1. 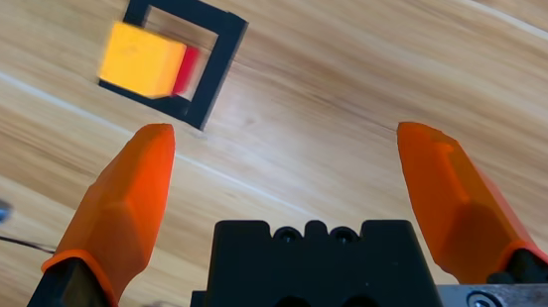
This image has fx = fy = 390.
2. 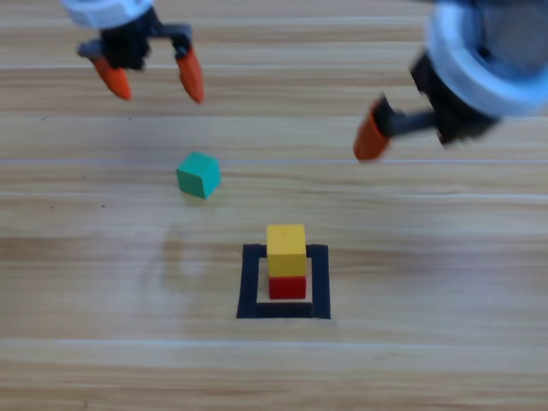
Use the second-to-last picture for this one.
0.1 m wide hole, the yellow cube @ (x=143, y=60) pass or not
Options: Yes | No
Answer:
Yes
